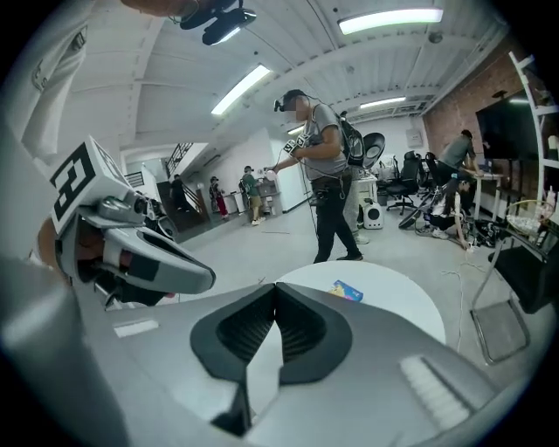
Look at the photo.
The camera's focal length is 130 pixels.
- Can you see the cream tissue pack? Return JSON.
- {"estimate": false}
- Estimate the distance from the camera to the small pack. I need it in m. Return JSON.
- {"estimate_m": 0.31}
